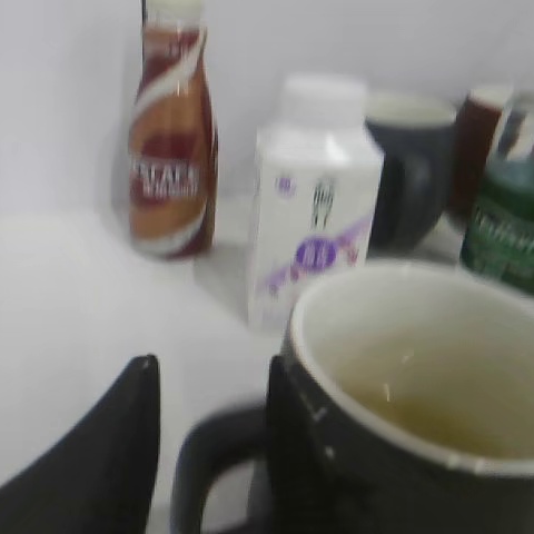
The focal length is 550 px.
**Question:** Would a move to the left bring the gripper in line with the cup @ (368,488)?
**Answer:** no

